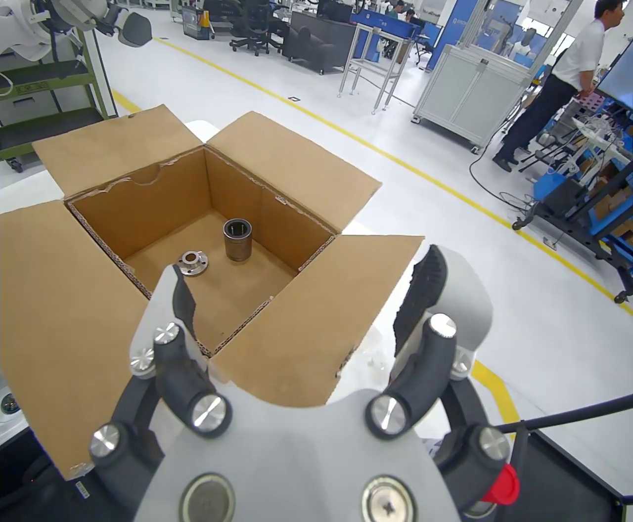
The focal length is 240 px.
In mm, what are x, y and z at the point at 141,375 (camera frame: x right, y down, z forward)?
(-54, 41, 76)

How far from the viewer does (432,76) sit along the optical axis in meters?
2.665

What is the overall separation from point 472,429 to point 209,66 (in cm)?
395.1

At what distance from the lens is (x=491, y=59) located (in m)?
2.222

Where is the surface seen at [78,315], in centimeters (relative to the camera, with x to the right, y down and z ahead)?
(-21.2, 6.1, 21.1)

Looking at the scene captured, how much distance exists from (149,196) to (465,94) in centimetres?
343.9

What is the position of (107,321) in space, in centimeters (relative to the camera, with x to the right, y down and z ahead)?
(-18.7, 6.7, 21.7)

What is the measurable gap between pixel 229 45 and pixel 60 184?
4800 millimetres

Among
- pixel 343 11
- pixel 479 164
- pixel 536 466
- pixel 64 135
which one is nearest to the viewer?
pixel 64 135

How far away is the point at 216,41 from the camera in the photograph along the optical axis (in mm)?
3726

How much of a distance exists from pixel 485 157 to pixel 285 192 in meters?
3.484

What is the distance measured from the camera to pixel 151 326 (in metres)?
0.088

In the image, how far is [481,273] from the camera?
1.503m

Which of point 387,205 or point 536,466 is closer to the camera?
point 536,466

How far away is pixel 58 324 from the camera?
200mm

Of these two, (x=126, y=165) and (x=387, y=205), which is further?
(x=387, y=205)

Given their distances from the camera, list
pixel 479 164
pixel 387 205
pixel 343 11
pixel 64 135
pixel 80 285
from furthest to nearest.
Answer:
1. pixel 343 11
2. pixel 479 164
3. pixel 387 205
4. pixel 64 135
5. pixel 80 285

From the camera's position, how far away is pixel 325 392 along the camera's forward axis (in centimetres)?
16.9

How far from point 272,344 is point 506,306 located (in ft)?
5.635

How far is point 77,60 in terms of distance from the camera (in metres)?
1.224

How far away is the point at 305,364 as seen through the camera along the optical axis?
7.57 inches

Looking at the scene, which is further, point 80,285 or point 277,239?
point 277,239

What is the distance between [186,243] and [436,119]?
346.6cm
